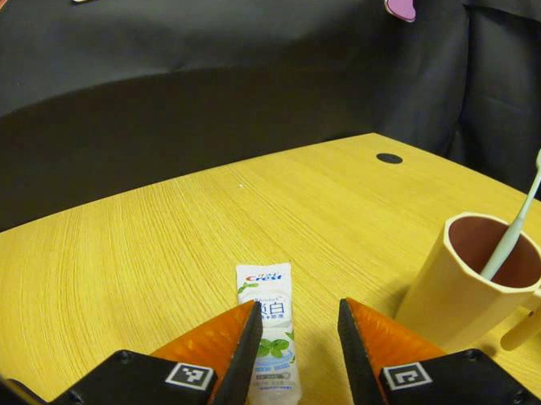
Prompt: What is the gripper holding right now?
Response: Nothing that can be seen; its fingers are open

Prompt: how far between the wooden desktop at 130,251 and the beige handled cup at 464,291
Answer in a sentence.
Response: The wooden desktop at 130,251 and the beige handled cup at 464,291 sit about 290 mm from each other.

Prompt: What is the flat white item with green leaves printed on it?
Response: A tube of Crest toothpaste

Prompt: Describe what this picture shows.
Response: A gripper with black and orange fingers is over a wooden table with a white toothpaste tube and a beige cup holding a light green toothbrush-like stick, in front of a black backdrop.

